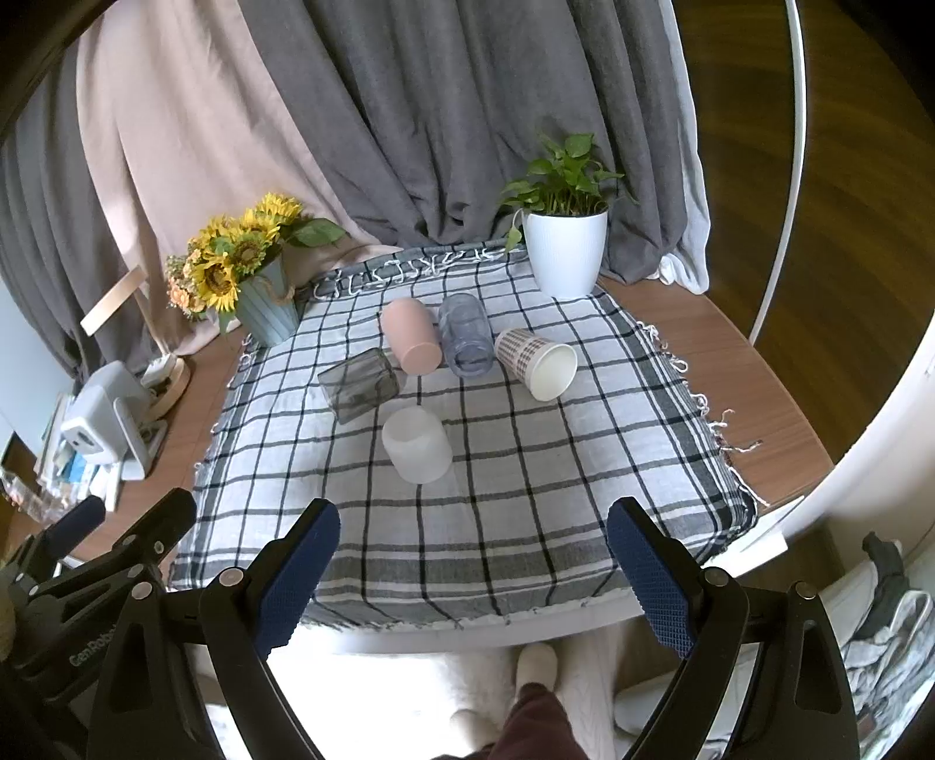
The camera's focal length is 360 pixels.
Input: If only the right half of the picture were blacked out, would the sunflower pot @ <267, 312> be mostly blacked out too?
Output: no
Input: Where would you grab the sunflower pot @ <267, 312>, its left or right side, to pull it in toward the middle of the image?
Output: right
